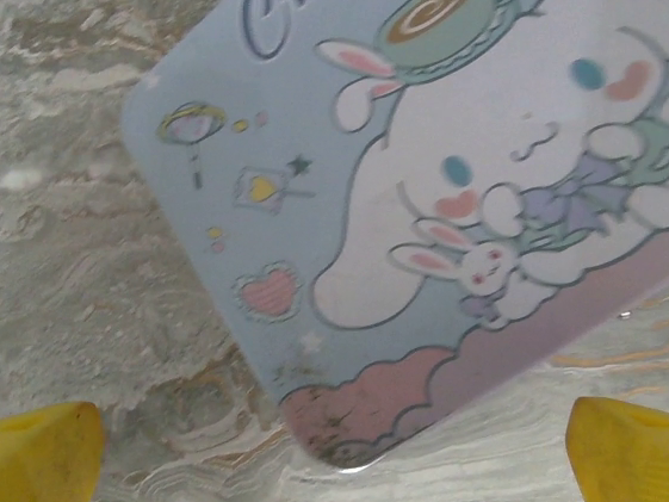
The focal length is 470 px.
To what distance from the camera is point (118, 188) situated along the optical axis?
0.767ft

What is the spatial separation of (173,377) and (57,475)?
139 mm

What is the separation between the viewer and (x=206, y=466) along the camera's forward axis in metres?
0.207

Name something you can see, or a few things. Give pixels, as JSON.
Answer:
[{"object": "pale blue cartoon tin", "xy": [415, 203]}]

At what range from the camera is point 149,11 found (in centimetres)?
23.7

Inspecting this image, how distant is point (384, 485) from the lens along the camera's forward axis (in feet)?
0.606

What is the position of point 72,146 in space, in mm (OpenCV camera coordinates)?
(-141, -57, 245)

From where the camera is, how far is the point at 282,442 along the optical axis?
0.198 m

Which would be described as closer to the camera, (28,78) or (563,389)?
(563,389)

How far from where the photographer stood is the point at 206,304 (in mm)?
214

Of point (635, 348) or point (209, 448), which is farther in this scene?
point (209, 448)

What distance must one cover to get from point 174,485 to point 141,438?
27 mm

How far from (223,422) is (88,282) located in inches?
4.00

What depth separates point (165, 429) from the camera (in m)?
0.215

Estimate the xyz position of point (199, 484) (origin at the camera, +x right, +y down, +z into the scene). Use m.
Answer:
(-0.061, 0.105, 0.207)

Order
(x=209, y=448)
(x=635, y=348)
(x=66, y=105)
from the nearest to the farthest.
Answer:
(x=635, y=348) → (x=209, y=448) → (x=66, y=105)

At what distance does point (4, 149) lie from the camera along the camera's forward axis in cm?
25.9
